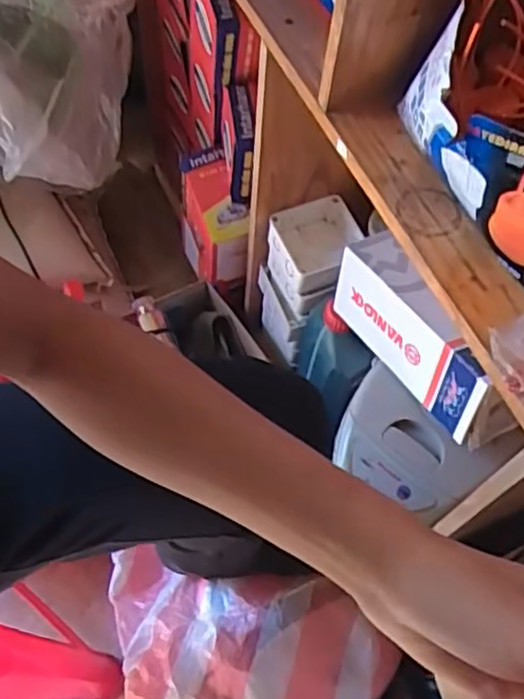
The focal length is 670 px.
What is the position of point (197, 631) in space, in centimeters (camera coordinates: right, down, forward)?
(-7.9, 34.7, 80.0)

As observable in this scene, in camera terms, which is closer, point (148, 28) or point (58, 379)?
point (58, 379)

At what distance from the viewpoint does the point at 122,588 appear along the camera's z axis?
89.9 centimetres

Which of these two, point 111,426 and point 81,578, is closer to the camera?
point 111,426

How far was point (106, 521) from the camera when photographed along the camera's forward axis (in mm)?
445

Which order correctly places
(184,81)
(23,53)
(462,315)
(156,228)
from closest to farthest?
(462,315)
(23,53)
(184,81)
(156,228)

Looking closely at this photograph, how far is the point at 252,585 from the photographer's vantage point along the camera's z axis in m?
0.813

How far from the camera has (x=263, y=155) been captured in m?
0.875

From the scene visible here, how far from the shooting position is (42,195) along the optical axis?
1232 millimetres

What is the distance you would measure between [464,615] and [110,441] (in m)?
0.211

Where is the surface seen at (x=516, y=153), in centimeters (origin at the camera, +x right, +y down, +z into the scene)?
(17.2, -13.3, 47.5)

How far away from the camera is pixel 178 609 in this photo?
2.726 ft

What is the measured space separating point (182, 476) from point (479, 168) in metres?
0.312

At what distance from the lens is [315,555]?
33.4cm

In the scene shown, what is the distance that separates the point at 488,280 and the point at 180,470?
0.317 meters

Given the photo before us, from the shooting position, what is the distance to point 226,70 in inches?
36.89

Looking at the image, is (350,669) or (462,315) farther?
(350,669)

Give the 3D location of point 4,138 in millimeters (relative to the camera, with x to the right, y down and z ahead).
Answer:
(-391, -319, 1001)

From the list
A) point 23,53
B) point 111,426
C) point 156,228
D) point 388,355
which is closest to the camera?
point 111,426

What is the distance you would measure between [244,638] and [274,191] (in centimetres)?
57.8

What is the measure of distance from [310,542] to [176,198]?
1.152m

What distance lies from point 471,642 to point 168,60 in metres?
1.112

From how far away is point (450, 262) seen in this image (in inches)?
22.07
